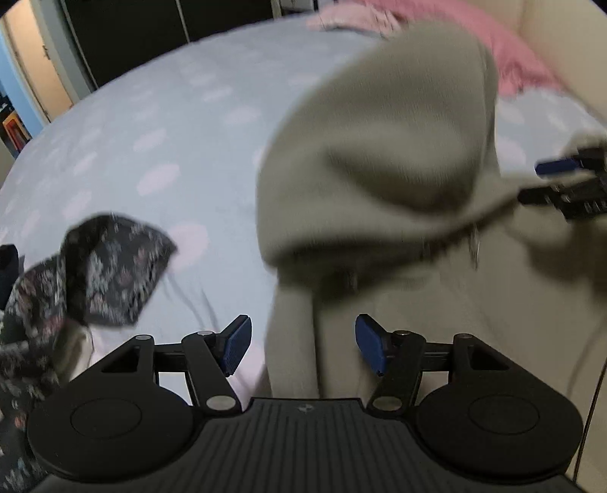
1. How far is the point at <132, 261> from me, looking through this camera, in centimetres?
Approximately 27.5 centimetres
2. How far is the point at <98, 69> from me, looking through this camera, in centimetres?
Approximately 127.4 centimetres
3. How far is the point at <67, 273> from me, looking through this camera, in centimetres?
Approximately 25.3 centimetres
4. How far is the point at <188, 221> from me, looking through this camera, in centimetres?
Approximately 31.1 centimetres
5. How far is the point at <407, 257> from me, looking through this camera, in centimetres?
Approximately 21.0 centimetres
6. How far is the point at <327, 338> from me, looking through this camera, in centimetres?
Approximately 19.3 centimetres
